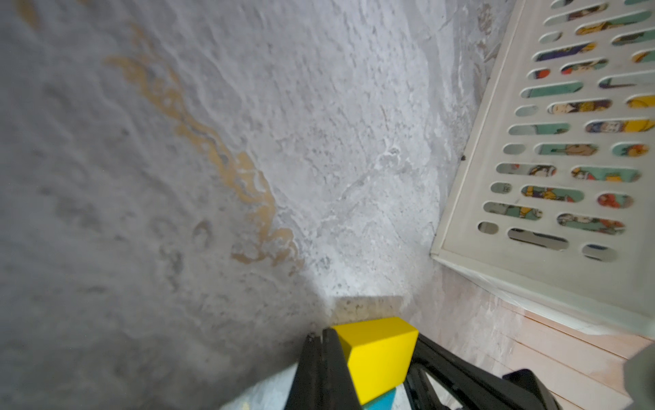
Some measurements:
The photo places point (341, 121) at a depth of 85 millimetres.
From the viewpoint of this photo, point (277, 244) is 78 millimetres away.
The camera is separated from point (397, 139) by 109 millimetres.
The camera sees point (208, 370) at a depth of 71 millimetres.
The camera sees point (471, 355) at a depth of 298 millimetres.
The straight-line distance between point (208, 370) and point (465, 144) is 182 millimetres.
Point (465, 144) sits 157 millimetres from the camera.
